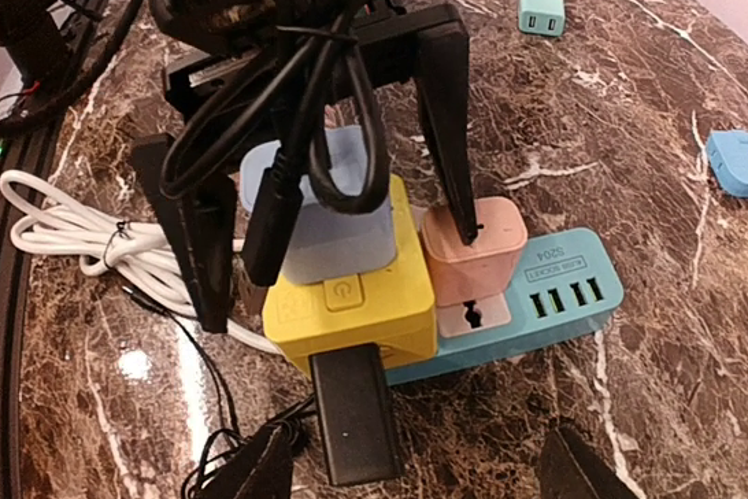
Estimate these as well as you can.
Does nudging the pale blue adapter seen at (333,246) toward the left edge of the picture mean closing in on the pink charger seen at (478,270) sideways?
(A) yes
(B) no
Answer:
B
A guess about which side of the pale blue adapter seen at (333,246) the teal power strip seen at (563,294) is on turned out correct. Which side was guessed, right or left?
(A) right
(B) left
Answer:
A
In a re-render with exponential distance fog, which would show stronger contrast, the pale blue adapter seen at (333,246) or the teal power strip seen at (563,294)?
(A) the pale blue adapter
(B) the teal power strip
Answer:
A
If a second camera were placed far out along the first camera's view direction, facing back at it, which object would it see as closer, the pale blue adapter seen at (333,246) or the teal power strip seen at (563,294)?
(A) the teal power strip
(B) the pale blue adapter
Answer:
A
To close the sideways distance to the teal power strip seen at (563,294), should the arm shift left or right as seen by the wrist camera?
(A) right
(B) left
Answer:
A
